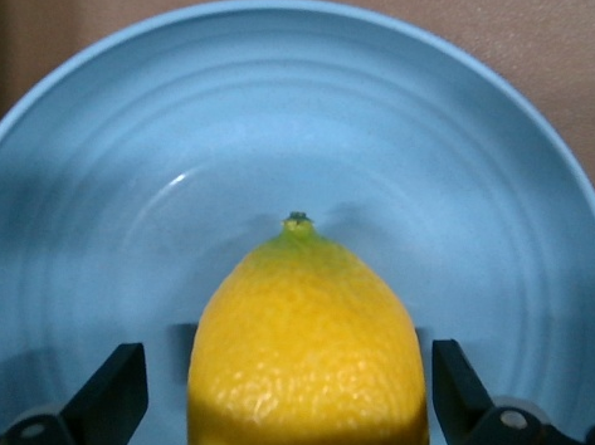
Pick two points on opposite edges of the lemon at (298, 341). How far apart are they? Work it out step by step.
True size: about 5.3 cm
Endpoints: (194, 341), (417, 341)
Size in pixels = 417 - 194 = 223 px
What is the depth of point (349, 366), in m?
0.101
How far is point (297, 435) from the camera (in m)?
0.096
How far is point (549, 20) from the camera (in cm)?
15.0
